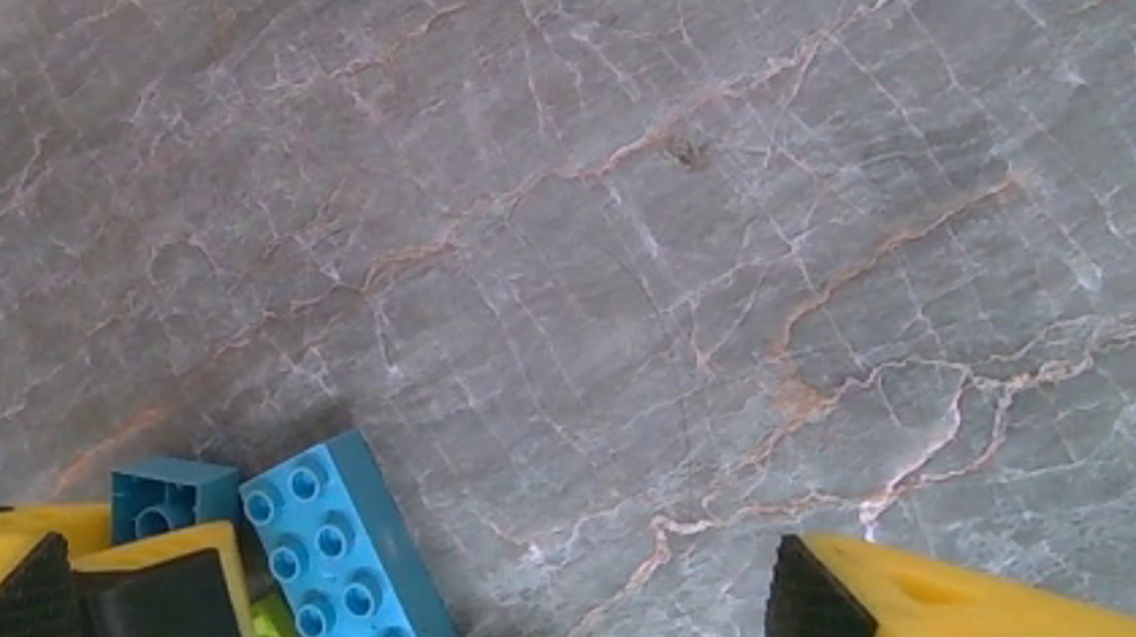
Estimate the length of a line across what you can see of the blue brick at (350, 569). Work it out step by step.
Actual span ≈ 3.6 cm
Opposite edges: (288, 600), (410, 541)
Apparent span = √((410 − 288)² + (600 − 541)²) = 136 px
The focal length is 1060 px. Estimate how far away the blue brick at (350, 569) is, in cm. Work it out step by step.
Depth = focal length × actual span ÷ apparent span = 1060 × 3.6 ÷ 136 = 28.1 cm
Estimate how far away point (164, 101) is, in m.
0.325
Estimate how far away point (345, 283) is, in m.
0.297
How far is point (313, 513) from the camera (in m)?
0.279
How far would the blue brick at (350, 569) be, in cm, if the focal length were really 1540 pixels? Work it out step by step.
Depth = focal length × actual span ÷ apparent span = 1540 × 3.6 ÷ 136 = 40.8 cm
